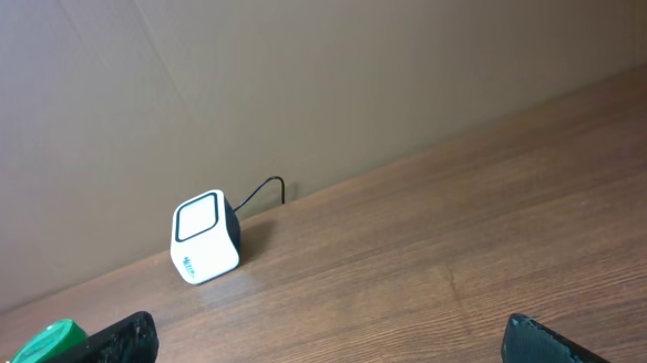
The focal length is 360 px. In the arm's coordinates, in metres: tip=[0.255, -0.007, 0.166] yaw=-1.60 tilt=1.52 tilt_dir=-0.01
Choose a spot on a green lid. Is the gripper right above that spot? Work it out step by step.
Green lid: at (63, 333)
Going straight down, the gripper lands: below the image
Error right in the image ≈ -0.346 m
Error up in the image ≈ 0.197 m
Image right, in the arm's axes = (cos(yaw), sin(yaw)) = (cos(-1.60), sin(-1.60)) = (-0.029, -1.000)
Image up, in the arm's axes = (-sin(yaw), cos(yaw)) = (1.000, -0.029)
Move = error right × image right + error up × image up = -0.346 × (-0.029, -1.000) + 0.197 × (1.000, -0.029) = (0.207, 0.340) m
New position = tip + move = (0.255, -0.007) + (0.207, 0.340) = (0.462, 0.333) m
Length of the move = √(0.207² + 0.340²) = 0.398 m
Lined up (within 0.02 m)? 0.398 ≥ 0.02, so no
